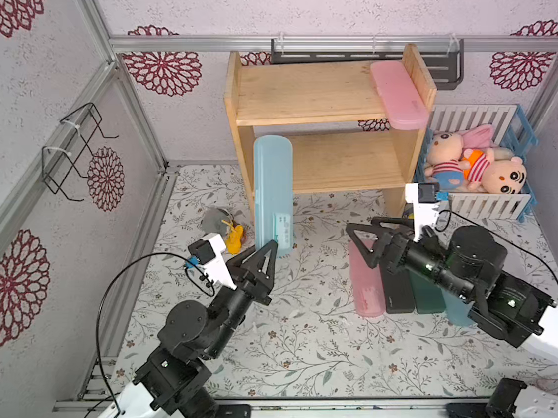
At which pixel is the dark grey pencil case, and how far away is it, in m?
(398, 282), 0.943 m
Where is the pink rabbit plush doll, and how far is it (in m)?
(447, 149), 1.070 m
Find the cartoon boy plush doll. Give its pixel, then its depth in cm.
(482, 171), 105.4 cm
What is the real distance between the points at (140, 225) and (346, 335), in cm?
71.0
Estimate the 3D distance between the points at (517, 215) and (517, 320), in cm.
68.9
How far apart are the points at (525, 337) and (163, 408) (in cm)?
50.0
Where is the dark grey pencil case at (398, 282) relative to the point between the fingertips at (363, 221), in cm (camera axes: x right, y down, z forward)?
12.6, 17.6, 30.3
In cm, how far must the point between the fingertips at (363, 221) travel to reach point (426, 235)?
10.9
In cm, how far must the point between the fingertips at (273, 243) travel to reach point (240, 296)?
11.1
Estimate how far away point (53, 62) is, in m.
0.78
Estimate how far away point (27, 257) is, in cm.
71.1
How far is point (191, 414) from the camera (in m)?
0.64
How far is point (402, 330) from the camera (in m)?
0.88
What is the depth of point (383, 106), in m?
0.73
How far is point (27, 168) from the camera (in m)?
0.71
